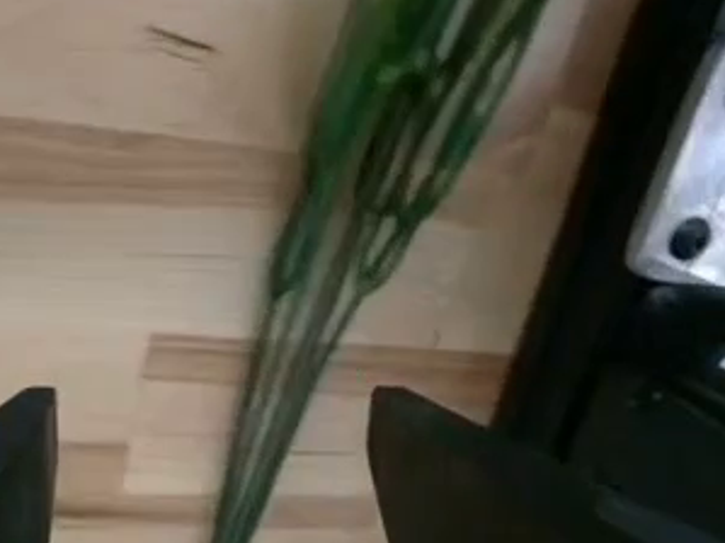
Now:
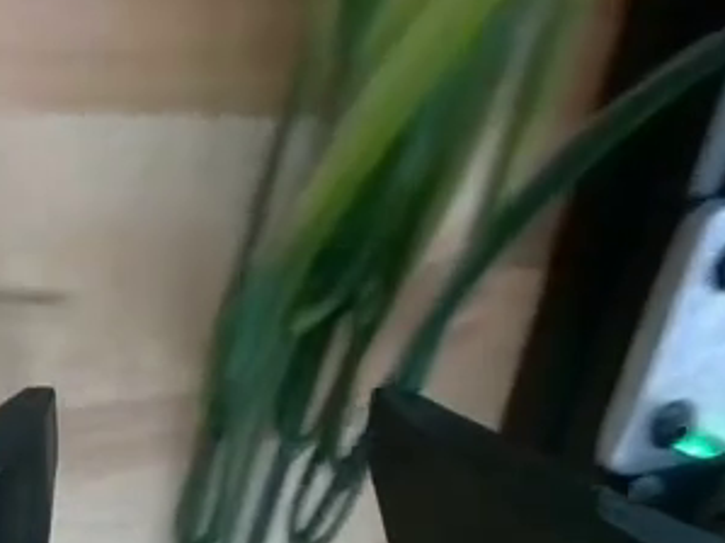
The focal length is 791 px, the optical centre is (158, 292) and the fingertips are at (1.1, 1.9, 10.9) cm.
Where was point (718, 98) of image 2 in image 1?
out of view
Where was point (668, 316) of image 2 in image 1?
[689, 132]
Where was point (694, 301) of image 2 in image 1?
[712, 121]
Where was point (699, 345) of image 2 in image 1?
[716, 166]
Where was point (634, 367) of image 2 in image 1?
[660, 177]
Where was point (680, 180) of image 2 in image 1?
[708, 17]
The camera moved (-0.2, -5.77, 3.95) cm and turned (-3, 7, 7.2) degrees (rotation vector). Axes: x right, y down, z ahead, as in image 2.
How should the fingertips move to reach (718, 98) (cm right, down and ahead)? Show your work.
Match in image 1: out of view, so can't triangulate
Depth by eye ≈ 12.4 cm
Right of the camera = (x - centre x) × depth / focal length = (718 - 158) × 12.4 / 791 = 8.8 cm
Down from the camera = (y - centre y) × depth / focal length = (98 - 292) × 12.4 / 791 = -3.0 cm
Offset = (right, down, depth) - fingertips = (8.8, -3.0, 12.4) - (1.1, 1.9, 10.9) = (7.7, -4.9, 1.5) cm
Between the fingers? no
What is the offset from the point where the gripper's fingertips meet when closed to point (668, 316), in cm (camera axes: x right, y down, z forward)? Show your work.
Match in image 1: (689, 132)
Lens distortion: small
Corrected for the turn = (689, 132) rotated by (3, -7, -7.2) degrees = (540, 45)
Parallax in y = 45 - 316 = -271 px
Pixels from centre = 45 - 292 = -247 px
Depth = (focal length × move down - pixels from centre × move ahead) / parallax = (791 × (-5.77) - (-247) × 3.95) / (-271) = (-4564.07 - (-975.65)) / (-271) = -3588.42 / (-271) = 13.2 cm
Right of the camera = (x - centre x) × depth / focal length = (668 - 158) × 13.2 / 791 = 8.5 cm
Down from the camera = (y - centre y) × depth / focal length = (316 - 292) × 13.2 / 791 = 0.4 cm
Offset = (right, down, depth) - fingertips = (8.5, 0.4, 13.2) - (1.1, 1.9, 10.9) = (7.4, -1.5, 2.3) cm
Between the fingers? no
